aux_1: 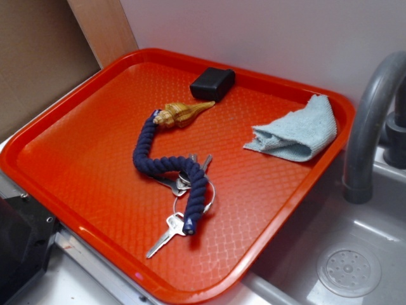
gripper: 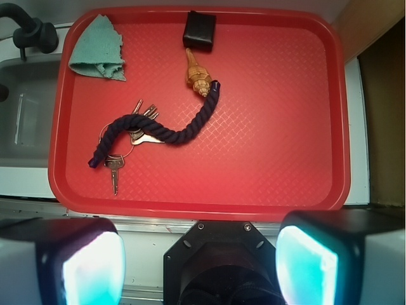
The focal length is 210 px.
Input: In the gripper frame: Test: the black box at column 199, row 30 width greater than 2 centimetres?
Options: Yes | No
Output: Yes
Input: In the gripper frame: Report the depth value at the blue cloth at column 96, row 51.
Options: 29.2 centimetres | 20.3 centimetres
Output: 29.2 centimetres
